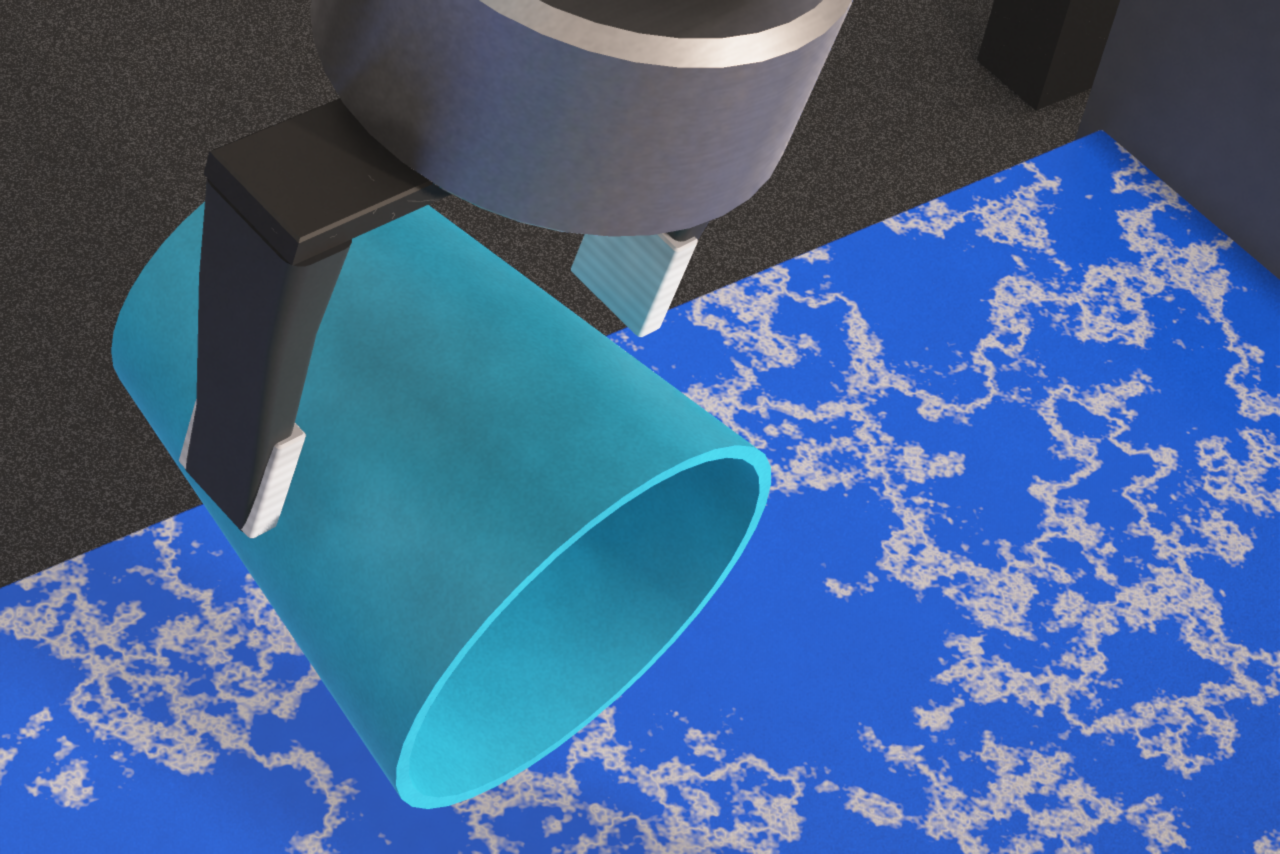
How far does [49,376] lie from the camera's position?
1.94 meters

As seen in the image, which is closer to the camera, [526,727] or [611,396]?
[611,396]

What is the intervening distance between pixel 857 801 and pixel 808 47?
1.846 ft

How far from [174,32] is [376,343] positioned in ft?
5.65

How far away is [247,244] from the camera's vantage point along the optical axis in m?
0.46

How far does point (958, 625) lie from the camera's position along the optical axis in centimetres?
104.9

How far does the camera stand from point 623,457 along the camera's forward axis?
515 millimetres

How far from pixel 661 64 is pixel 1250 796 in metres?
0.63

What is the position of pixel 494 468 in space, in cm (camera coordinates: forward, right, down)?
(51.4, -2.5, 0.7)

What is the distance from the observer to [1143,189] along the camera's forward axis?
1.24m

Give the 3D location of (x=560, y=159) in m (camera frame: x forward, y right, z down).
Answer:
(0.454, -0.012, -0.041)

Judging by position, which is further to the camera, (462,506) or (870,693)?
(870,693)

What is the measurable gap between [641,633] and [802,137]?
1665mm

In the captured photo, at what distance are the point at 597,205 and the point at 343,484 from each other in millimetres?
88

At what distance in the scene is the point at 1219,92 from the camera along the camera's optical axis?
1.20m

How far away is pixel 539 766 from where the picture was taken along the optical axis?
3.203 ft

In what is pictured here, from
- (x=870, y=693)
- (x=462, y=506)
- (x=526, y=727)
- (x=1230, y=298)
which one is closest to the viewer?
(x=462, y=506)

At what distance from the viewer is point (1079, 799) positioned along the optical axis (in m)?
1.00

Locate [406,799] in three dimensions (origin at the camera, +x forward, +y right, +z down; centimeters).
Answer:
(54.1, -4.3, 6.8)

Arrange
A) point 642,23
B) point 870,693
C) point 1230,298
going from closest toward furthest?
1. point 642,23
2. point 870,693
3. point 1230,298

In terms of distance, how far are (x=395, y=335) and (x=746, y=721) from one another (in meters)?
0.49

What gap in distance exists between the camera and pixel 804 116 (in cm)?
224.6

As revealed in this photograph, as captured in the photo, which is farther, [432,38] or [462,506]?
[462,506]
